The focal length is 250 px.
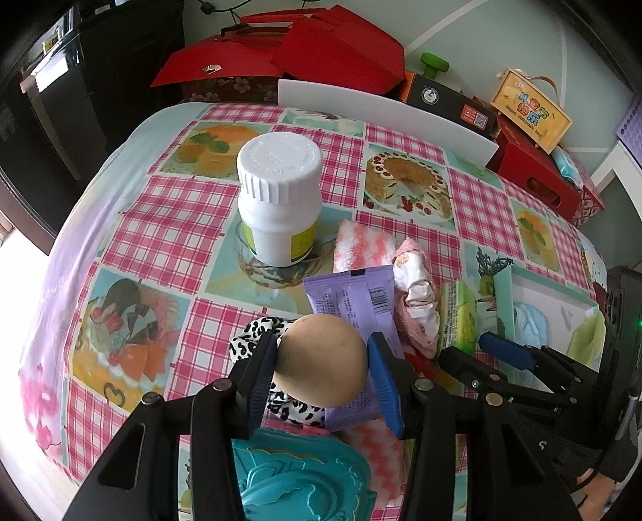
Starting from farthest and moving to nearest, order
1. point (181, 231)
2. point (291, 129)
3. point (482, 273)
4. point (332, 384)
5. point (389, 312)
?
point (291, 129) → point (482, 273) → point (181, 231) → point (389, 312) → point (332, 384)

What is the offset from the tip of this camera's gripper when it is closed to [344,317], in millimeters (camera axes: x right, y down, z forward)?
(15, -9, 21)

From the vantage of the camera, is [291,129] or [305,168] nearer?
[305,168]

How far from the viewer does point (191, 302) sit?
181mm

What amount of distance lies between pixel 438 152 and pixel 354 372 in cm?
33.1

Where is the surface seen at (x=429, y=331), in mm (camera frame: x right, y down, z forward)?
(72, 37, 149)

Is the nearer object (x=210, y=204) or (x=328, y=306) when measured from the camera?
(x=328, y=306)

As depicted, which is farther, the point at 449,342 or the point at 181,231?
the point at 181,231

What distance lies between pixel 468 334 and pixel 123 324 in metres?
0.28

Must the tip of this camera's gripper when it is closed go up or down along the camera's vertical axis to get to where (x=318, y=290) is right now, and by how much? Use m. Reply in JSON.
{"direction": "up", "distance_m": 0.025}

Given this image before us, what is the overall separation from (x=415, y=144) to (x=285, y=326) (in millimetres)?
302

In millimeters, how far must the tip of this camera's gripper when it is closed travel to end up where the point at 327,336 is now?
18

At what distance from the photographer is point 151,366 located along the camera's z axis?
0.497ft

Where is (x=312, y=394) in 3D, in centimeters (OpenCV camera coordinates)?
(-0.3, 5.7, 10.8)

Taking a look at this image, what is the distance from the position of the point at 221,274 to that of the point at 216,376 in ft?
0.27

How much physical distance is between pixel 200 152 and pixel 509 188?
0.46 m

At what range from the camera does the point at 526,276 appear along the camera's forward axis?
0.20 metres

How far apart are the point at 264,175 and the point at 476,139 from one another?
1.306 feet

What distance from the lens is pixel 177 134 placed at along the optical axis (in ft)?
0.85

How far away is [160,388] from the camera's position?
0.15m

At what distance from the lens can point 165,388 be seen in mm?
148

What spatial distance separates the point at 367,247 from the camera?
0.17m

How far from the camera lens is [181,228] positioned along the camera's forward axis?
20.2 centimetres

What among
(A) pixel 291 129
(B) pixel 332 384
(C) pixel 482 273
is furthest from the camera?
(A) pixel 291 129

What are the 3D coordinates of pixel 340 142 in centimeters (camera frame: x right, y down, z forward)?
(2.6, -16.5, 27.4)

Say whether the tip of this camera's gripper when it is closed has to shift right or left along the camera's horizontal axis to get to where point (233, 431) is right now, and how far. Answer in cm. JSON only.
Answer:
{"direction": "left", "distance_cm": 2.7}

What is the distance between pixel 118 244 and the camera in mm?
184
